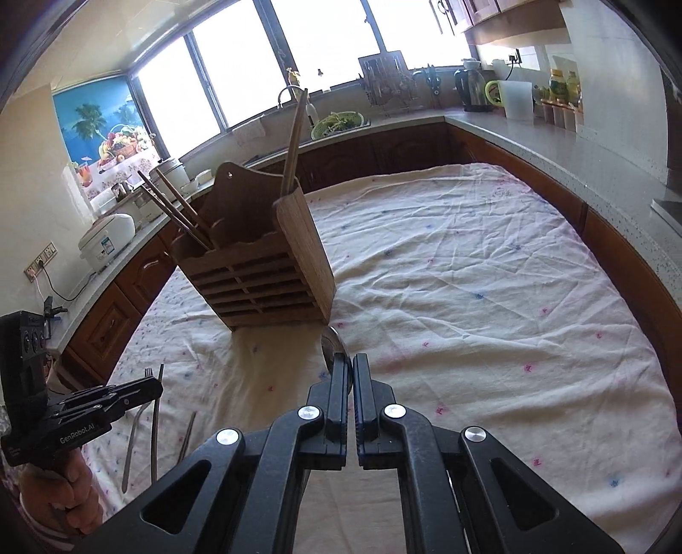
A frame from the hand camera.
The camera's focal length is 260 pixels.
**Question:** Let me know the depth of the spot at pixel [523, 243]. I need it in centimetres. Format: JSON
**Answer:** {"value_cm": 27.0}

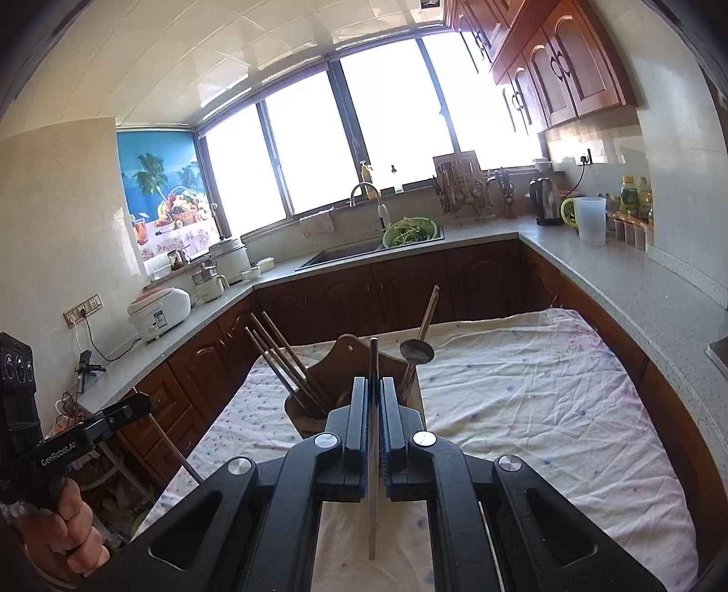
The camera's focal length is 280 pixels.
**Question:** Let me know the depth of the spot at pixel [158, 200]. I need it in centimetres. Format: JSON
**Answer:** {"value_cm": 147.9}

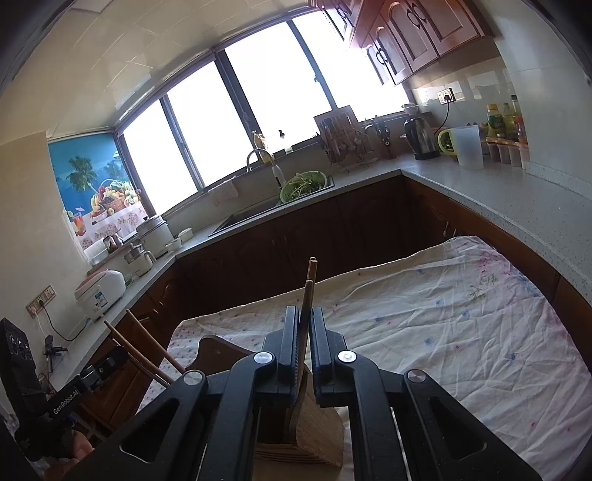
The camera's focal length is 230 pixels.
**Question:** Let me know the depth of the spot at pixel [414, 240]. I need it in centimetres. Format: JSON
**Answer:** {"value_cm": 113.2}

